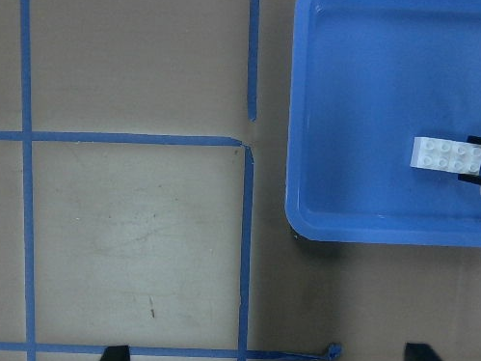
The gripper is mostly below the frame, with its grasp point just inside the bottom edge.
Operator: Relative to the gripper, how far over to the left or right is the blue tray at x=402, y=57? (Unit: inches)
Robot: right 6.4 inches
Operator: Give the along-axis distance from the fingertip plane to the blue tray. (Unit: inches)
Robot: about 12.8 inches
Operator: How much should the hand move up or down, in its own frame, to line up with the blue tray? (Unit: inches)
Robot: up 6.4 inches
